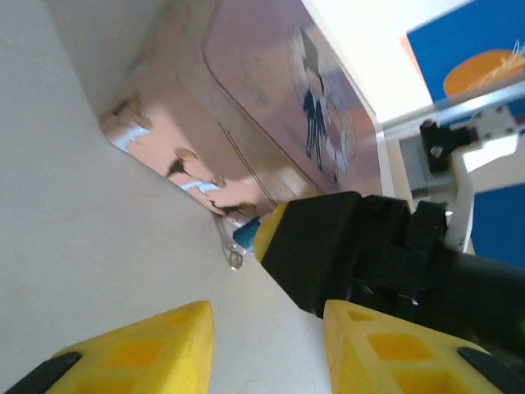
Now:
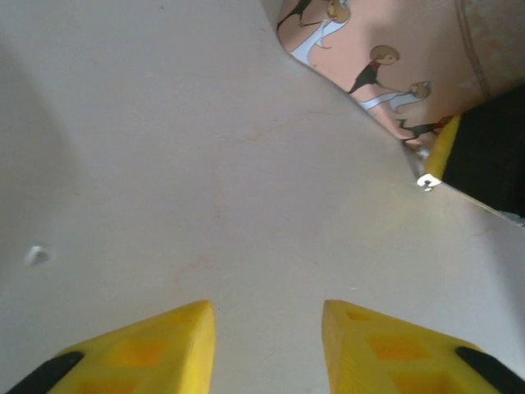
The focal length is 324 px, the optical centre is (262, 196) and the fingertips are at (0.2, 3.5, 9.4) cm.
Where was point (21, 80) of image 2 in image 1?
out of view
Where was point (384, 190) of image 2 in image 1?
[204, 257]
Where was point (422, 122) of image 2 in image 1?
[226, 204]
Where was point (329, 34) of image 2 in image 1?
[139, 135]
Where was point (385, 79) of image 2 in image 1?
[191, 170]
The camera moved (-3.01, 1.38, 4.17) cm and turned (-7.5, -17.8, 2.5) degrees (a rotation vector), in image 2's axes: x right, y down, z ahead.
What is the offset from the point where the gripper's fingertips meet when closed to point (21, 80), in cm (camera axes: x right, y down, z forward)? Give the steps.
In image 1: out of view, so can't triangulate
Depth ≈ 9.5 cm
Right of the camera ≈ -7.2 cm
Down from the camera ≈ -3.5 cm
From the fingertips = (right, down, depth) - fingertips = (-7.2, -3.5, 9.5) - (0.2, 3.5, 9.4) = (-7.4, -7.0, 0.1) cm
Would the fingertips close on that exact spot? no
